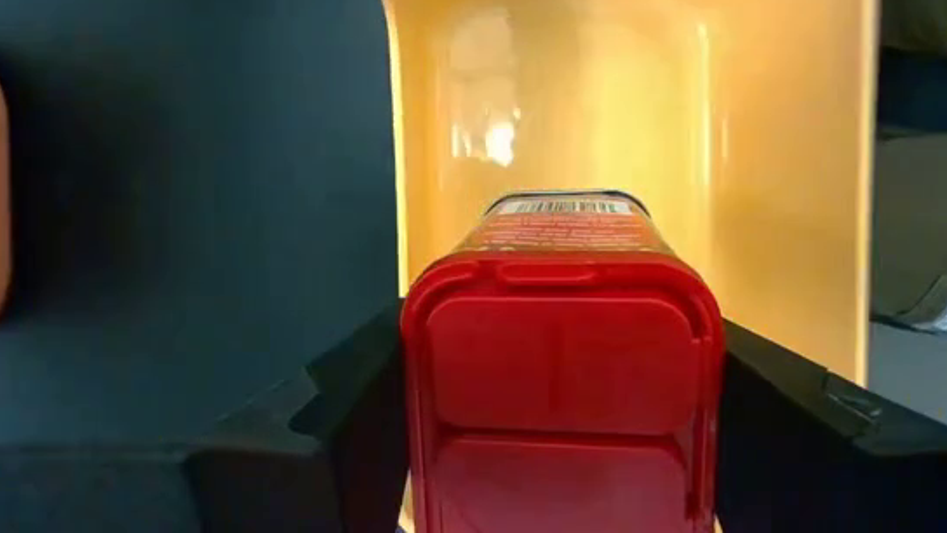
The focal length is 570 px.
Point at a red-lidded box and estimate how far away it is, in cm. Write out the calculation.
Pixel: (561, 366)
Edge pixels: (404, 361), (723, 361)
Span in the image = 723 − 404 = 319 px
Physical span ≈ 4.5 cm
Distance = focal length × physical span / span in the image = 570 × 4.5 / 319 = 8.0 cm
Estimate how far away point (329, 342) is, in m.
0.23
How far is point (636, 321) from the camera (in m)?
0.08
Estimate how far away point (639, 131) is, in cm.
23.5
